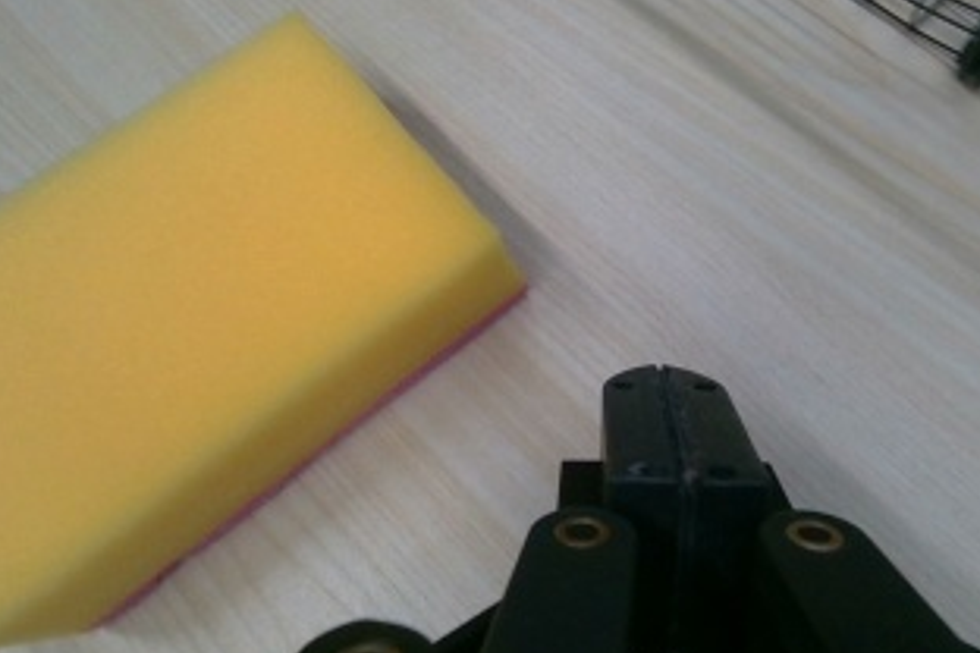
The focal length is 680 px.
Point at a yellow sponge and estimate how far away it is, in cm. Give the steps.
Location: (218, 284)
Edge pixels: (32, 183), (268, 489)
Apparent span = √((268 - 32)² + (489 - 183)²) = 386 px
Physical span ≈ 7.3 cm
Depth = focal length · physical span / apparent span = 680 · 7.3 / 386 = 12.9 cm
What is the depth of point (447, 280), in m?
0.121
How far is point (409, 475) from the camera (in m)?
0.140
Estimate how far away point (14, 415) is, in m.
0.117
